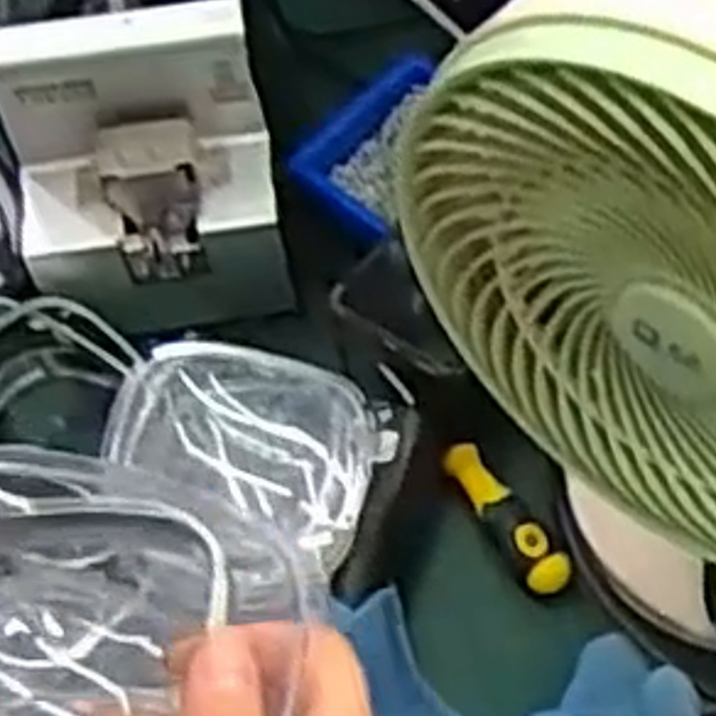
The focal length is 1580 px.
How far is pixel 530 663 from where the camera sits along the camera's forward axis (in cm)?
76.2

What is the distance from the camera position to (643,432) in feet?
1.863

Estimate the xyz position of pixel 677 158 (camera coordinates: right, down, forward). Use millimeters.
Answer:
(91, -57, 447)

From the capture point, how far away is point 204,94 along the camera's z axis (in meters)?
0.790

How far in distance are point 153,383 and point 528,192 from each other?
0.277 m

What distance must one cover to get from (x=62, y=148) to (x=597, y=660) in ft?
1.191

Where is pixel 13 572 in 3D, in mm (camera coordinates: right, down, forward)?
(-150, 94, 701)

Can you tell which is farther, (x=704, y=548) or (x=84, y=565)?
(x=84, y=565)

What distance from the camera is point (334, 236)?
81.4 cm

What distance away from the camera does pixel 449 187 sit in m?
0.541

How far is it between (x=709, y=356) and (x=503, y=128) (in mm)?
99

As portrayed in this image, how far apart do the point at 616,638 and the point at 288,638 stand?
11.83 inches

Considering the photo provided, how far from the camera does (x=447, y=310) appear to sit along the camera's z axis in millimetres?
596

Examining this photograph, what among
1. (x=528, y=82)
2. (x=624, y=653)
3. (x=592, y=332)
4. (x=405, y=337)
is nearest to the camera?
(x=528, y=82)

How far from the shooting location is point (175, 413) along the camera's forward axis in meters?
0.737

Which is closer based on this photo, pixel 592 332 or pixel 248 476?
pixel 592 332

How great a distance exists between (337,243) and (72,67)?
15.2 centimetres

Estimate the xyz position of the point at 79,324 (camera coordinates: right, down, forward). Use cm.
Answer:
(-13.7, -1.6, 79.9)

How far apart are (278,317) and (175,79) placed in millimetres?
125

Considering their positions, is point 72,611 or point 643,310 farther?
point 72,611

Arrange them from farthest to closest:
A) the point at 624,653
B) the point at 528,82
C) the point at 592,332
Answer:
the point at 624,653, the point at 592,332, the point at 528,82

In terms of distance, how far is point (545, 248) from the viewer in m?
0.537

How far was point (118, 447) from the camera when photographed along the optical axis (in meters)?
0.739
